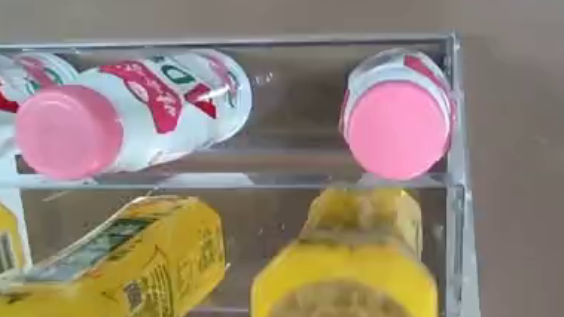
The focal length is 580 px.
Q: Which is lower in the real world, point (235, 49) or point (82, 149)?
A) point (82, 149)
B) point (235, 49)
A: B
